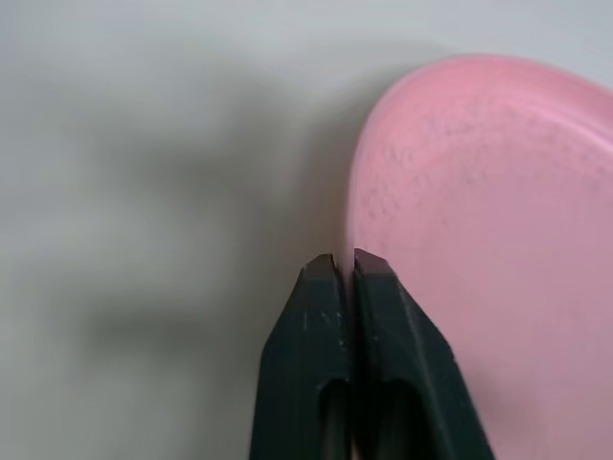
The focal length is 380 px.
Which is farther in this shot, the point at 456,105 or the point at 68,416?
the point at 456,105

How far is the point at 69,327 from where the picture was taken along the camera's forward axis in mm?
100

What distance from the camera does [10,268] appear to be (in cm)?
10.2

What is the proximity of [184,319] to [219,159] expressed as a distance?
0.06m

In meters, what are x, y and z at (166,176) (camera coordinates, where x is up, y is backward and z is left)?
(0.018, -0.128, 0.048)

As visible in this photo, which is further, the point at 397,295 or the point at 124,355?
the point at 124,355

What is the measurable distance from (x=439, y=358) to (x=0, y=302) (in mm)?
109

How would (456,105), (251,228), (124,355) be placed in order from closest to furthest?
1. (124,355)
2. (251,228)
3. (456,105)

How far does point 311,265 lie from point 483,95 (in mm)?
126

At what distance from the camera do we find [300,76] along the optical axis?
0.16m

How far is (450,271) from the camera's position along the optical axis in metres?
0.13

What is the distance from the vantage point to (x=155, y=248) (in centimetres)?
11.6

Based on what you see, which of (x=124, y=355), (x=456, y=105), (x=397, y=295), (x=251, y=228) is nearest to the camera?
(x=397, y=295)

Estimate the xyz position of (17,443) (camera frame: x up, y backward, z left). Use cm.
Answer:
(-4.9, -8.7, 6.7)

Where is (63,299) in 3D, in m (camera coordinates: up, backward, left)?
(-0.019, -0.102, 0.067)

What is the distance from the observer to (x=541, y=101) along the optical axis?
0.17m

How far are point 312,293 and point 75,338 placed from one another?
0.07m

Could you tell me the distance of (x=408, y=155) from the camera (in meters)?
0.14

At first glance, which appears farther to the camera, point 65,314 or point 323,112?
point 323,112

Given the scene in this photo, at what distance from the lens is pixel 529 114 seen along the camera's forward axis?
0.565ft

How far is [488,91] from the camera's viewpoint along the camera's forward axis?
0.539ft

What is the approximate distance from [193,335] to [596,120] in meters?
0.21

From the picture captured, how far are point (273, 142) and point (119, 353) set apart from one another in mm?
87
